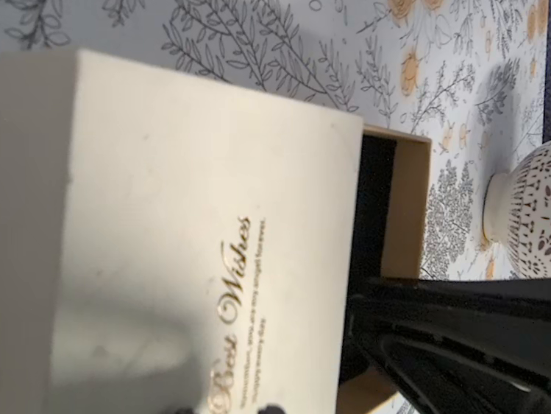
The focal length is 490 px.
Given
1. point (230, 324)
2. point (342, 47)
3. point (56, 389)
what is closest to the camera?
point (56, 389)

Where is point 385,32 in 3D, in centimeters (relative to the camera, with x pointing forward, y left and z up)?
(22.3, -4.8, 7.4)

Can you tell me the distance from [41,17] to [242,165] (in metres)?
0.052

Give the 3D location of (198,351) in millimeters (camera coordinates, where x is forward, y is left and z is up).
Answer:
(96, 15, -25)

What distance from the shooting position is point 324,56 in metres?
0.185

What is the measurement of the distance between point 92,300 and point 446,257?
28.4 centimetres

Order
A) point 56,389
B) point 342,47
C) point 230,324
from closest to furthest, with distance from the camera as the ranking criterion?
point 56,389, point 230,324, point 342,47

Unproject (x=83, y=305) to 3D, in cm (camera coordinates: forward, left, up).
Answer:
(7.4, 2.9, -1.4)

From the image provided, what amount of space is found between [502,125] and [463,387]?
0.895 ft

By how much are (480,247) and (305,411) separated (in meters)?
0.287

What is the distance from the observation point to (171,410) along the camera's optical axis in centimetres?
9.3

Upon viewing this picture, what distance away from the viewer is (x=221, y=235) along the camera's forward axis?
9.6 cm

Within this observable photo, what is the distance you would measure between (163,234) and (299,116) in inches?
1.69

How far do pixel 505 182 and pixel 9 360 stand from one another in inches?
14.29

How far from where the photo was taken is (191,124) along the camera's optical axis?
85mm

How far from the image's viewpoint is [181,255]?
88mm

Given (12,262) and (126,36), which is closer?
(12,262)

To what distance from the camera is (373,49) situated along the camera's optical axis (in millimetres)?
216

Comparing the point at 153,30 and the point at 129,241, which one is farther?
the point at 153,30

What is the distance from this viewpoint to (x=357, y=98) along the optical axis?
210mm

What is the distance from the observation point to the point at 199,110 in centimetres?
8.6

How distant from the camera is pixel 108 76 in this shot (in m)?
0.070

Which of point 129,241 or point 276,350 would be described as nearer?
point 129,241
